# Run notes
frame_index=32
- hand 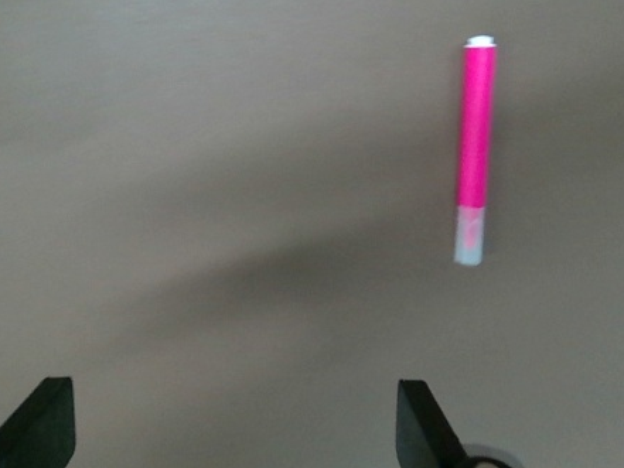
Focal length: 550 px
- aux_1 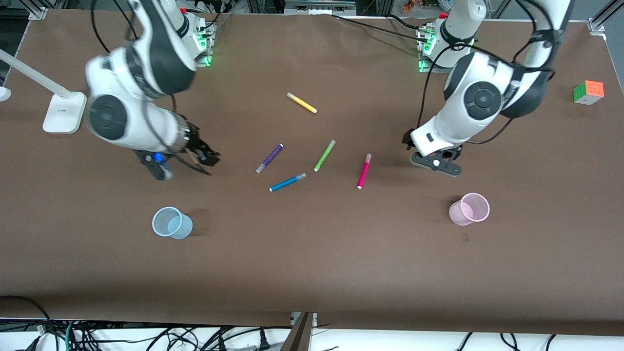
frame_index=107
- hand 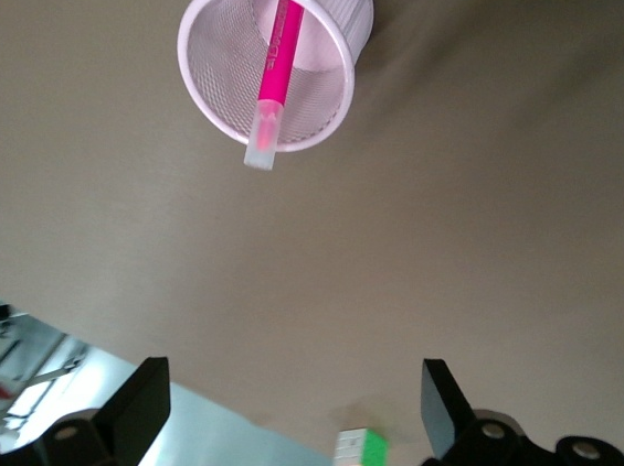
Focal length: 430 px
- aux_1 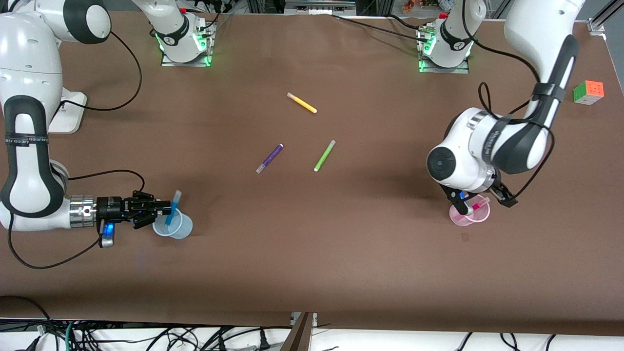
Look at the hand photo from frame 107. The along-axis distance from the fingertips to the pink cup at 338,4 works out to 46 millimetres.
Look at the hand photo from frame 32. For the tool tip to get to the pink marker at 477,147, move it 125 millimetres right, 70 millimetres up and 148 millimetres forward.
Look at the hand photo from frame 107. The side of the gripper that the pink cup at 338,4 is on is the right.
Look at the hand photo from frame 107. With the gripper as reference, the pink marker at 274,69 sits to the left.
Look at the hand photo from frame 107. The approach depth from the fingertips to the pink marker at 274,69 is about 57 millimetres.
